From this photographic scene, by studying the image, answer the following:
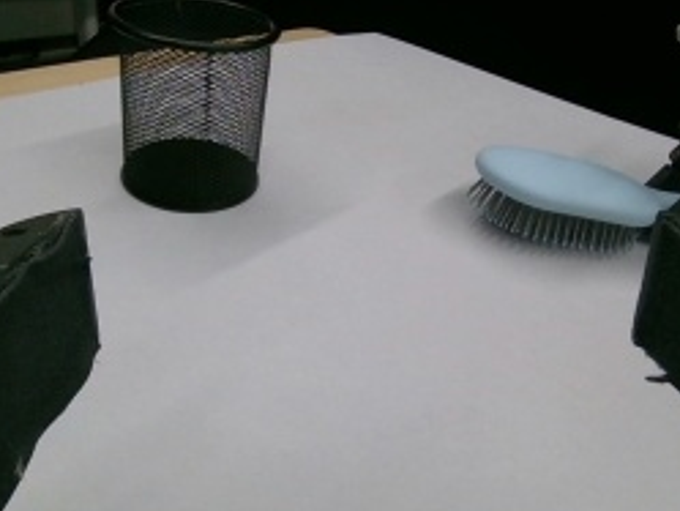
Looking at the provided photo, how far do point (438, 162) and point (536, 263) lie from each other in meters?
0.124

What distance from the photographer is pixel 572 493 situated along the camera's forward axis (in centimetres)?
22.4

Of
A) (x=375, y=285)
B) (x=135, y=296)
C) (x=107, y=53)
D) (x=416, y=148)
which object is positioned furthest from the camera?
(x=107, y=53)

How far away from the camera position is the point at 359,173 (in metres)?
0.407

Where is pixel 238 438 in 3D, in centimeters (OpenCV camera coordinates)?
(-3.7, 6.7, 21.8)

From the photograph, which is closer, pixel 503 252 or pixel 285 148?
pixel 503 252

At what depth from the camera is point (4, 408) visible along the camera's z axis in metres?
0.072

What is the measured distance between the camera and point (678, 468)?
0.792ft

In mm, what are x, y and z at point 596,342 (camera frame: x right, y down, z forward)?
(128, 43, 298)

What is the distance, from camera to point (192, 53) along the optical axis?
0.278m

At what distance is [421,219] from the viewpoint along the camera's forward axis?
14.56 inches

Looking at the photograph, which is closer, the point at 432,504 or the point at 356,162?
the point at 432,504

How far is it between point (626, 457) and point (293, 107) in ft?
1.155

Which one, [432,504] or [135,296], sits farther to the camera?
[135,296]

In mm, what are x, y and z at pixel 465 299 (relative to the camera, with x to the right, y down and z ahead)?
(65, 22, 311)

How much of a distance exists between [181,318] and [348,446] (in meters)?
0.094

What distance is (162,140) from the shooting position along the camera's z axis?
0.309 m

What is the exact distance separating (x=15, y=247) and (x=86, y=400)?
0.159 metres

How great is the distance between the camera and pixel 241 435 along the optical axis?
22.0 centimetres

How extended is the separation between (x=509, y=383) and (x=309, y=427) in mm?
94

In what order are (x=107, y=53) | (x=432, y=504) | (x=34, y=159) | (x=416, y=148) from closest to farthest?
(x=432, y=504) < (x=34, y=159) < (x=416, y=148) < (x=107, y=53)

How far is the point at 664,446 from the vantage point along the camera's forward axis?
0.250m

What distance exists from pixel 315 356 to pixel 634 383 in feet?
0.489
